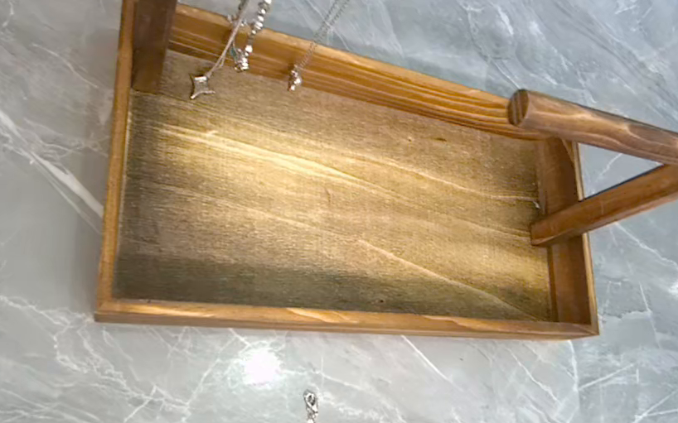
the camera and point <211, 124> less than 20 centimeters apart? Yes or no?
no
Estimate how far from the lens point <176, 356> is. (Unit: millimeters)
286 millimeters.
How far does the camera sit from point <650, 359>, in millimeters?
About 410 millimeters.
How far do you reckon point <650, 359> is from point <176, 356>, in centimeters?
I get 35.4 centimeters.
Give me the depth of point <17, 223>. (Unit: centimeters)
I'd say 27.9 centimeters.
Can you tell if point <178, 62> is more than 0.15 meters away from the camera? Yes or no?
yes
